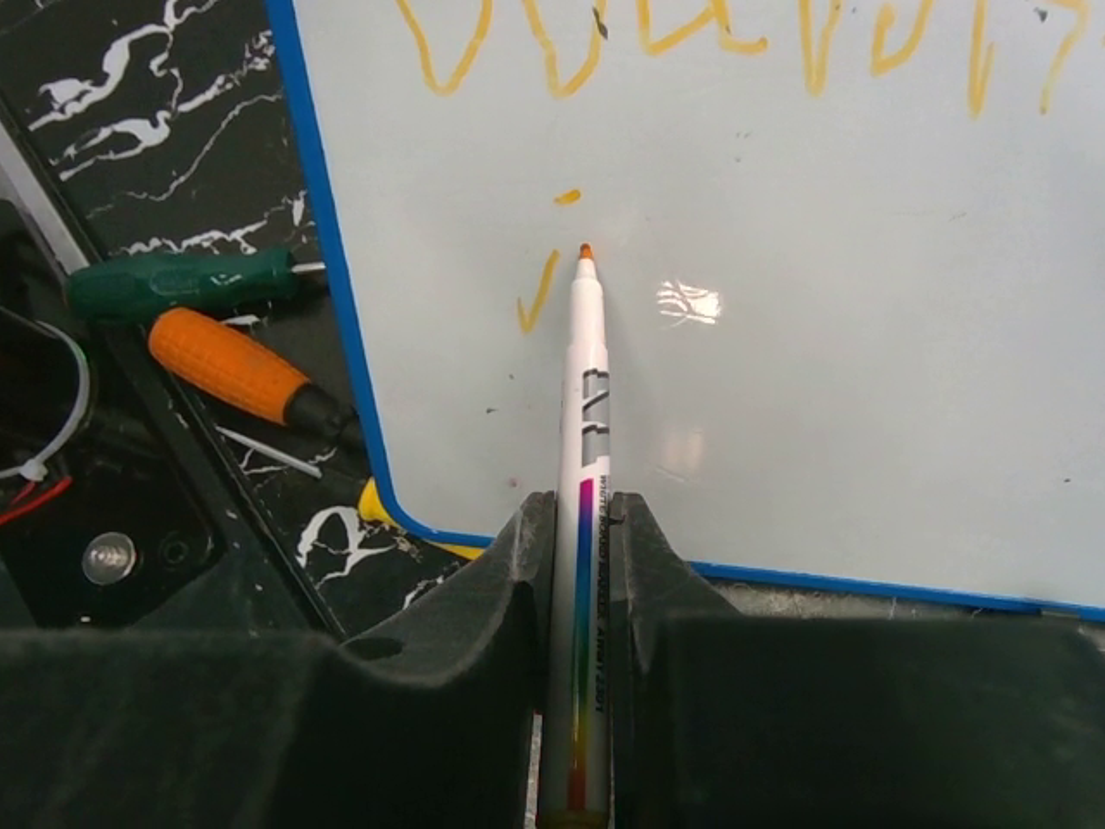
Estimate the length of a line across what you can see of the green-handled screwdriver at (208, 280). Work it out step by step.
True size ≈ 8.7 cm
Endpoints: (67, 299), (295, 269)
Size in pixels = √((295 - 67)² + (299 - 269)²) = 230 px
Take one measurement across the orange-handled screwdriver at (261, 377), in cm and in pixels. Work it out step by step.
True size ≈ 2.5 cm
Endpoints: (243, 411), (276, 352)
Size in pixels = √((276 - 243)² + (411 - 352)²) = 68 px
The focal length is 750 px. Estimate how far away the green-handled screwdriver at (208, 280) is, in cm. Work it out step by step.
Depth = focal length · true size / size in pixels = 750 · 8.7 / 230 = 28.4 cm
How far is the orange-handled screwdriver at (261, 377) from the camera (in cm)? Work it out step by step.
Depth = focal length · true size / size in pixels = 750 · 2.5 / 68 = 27.6 cm
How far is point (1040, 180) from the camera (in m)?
0.16
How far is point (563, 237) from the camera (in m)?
0.18
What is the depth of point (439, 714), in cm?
4.0
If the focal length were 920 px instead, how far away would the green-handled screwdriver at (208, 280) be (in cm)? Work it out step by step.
Depth = focal length · true size / size in pixels = 920 · 8.7 / 230 = 34.8 cm
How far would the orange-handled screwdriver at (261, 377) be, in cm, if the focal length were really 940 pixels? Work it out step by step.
Depth = focal length · true size / size in pixels = 940 · 2.5 / 68 = 34.6 cm
